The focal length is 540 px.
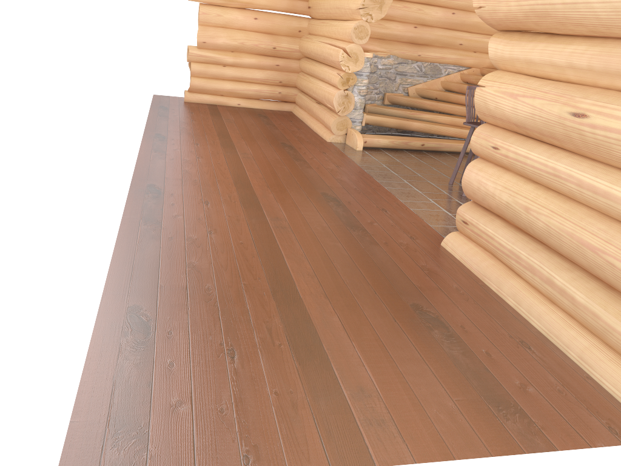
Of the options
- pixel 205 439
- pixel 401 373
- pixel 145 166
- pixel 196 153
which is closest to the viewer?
pixel 205 439

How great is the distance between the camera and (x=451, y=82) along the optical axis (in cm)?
1055

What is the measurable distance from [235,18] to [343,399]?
9.87m

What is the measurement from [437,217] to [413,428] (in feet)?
11.8

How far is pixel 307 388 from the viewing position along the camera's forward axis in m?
2.84

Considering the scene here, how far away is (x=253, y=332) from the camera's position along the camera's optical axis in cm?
329

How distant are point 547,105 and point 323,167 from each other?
3906 mm

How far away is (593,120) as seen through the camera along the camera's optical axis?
3403 millimetres

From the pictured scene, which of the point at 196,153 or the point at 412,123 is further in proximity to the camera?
the point at 412,123

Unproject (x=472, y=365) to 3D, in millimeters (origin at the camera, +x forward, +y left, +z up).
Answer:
(3245, -979, -799)

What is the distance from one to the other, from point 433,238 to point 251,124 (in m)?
5.49

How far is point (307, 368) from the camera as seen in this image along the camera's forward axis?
3017mm

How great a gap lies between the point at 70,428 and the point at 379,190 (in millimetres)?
4932

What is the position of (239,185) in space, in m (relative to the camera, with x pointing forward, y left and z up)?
(6.14, 0.81, 0.54)

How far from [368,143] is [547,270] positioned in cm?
543

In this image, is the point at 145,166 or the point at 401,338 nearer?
the point at 401,338

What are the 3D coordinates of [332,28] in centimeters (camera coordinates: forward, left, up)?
(957, -39, 364)

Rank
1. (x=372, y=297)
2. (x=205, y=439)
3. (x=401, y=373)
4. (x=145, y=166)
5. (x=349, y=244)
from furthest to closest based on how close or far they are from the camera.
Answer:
(x=145, y=166) → (x=349, y=244) → (x=372, y=297) → (x=401, y=373) → (x=205, y=439)

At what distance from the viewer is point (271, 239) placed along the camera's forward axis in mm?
4745

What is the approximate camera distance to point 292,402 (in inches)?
107

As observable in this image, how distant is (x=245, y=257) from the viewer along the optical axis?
14.2 ft

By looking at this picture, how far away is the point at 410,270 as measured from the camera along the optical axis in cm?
448

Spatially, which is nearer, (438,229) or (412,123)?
(438,229)
